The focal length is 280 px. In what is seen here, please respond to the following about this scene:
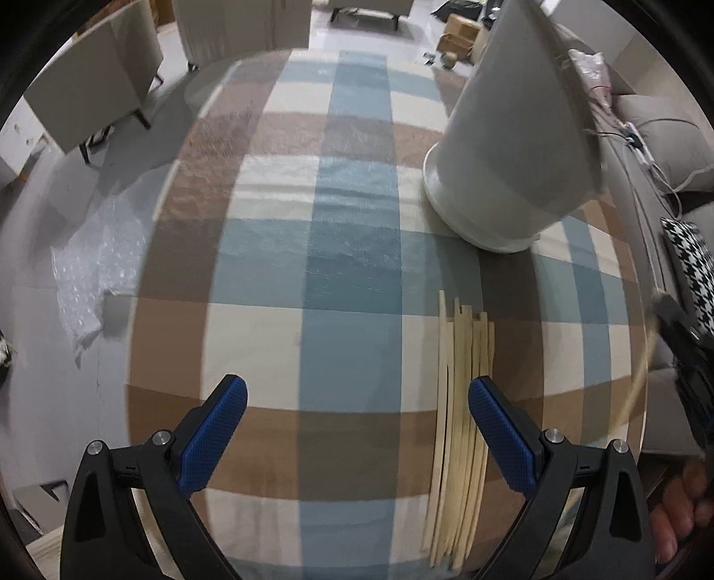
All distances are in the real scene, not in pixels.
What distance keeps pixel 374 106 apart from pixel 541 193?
7.73 inches

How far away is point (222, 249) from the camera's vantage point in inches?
6.74

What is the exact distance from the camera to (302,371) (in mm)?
162

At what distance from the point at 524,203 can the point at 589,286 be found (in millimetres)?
180

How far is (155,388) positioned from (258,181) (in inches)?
6.63

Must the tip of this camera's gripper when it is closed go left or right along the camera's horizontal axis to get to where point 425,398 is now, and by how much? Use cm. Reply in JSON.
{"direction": "right", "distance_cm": 4.5}

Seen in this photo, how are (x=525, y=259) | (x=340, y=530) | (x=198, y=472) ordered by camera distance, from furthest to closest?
(x=525, y=259) → (x=340, y=530) → (x=198, y=472)

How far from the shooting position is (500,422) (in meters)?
0.079

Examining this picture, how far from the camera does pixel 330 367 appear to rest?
165mm

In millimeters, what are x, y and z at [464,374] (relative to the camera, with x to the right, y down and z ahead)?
(75, 48, 175)

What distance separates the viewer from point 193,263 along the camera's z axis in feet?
0.544

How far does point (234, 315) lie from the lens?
0.535 ft

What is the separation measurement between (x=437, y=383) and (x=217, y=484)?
0.535 ft

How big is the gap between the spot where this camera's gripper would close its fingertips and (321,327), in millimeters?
49

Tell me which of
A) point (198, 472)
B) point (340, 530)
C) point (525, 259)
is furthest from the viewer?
point (525, 259)

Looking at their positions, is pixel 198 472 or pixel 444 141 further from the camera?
pixel 444 141

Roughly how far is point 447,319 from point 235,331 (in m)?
0.140

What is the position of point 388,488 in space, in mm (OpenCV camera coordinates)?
(21, 120, 151)

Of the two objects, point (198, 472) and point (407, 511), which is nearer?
point (198, 472)

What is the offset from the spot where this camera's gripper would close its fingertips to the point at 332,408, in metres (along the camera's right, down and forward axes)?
(-0.014, 0.028, 0.028)

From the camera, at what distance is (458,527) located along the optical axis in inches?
5.80

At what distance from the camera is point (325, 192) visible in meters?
0.192

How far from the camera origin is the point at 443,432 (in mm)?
164

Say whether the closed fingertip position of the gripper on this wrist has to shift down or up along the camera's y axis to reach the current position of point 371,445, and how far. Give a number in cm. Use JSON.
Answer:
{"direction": "down", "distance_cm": 5.3}

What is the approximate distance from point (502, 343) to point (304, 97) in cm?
29.3

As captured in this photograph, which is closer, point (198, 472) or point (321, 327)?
point (198, 472)

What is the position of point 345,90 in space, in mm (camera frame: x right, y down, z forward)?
(-11, -228, 229)
